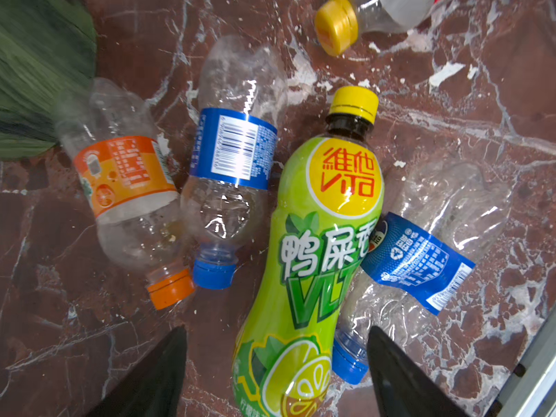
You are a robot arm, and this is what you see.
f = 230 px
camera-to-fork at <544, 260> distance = Can't see any fork
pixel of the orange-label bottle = <125, 176>
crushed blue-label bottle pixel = <421, 234>
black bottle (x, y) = No black bottle visible
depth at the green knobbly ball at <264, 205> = No green knobbly ball in this image
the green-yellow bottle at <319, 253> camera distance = 13.1 centimetres
